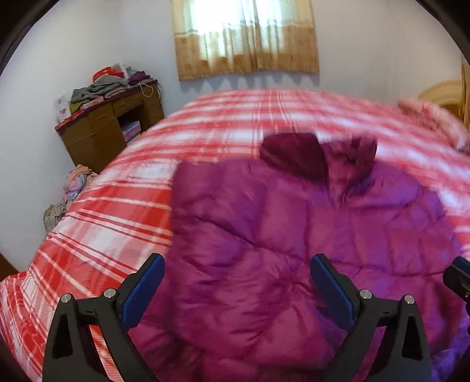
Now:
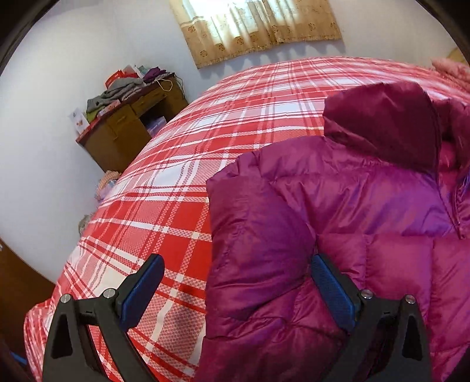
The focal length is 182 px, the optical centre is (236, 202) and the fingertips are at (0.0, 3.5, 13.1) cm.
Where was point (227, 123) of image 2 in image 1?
[197, 140]
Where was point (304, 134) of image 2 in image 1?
[249, 156]
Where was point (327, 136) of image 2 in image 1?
[261, 159]
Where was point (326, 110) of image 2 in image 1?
[261, 143]
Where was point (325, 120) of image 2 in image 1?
[261, 149]
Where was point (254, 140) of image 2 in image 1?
[214, 157]
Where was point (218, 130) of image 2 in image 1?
[190, 145]
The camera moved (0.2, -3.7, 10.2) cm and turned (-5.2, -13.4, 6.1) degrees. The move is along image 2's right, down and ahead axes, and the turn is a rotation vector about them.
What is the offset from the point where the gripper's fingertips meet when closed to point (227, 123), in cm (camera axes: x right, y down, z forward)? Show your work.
In image 1: (197, 140)
Lens distortion: small
With the camera's turn undone = (197, 140) rotated by (5.2, 13.4, -6.1) degrees = (232, 125)
Shift in x = 232 - 227 = 5 px, too small to triangulate
Estimated depth: about 28.6 cm
Right of the camera: about -1.6 cm
Down from the camera: about -13.4 cm
From the fingertips = (right, down, depth) - fingertips = (-1.6, -13.4, 28.6) - (0.0, 3.5, 13.1) = (-1.6, -16.9, 15.5) cm
Is that point where the fingertips would close? no
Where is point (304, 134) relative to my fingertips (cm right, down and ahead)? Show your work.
In image 1: (249, 156)
Lens distortion: too large to triangulate
Estimated depth: about 19.7 cm
Right of the camera: about 8.2 cm
Down from the camera: about -8.3 cm
From the fingertips = (right, down, depth) - fingertips = (8.2, -8.3, 19.7) - (0.0, 3.5, 13.1) = (8.2, -11.8, 6.6) cm
Is that point where the fingertips would close? no
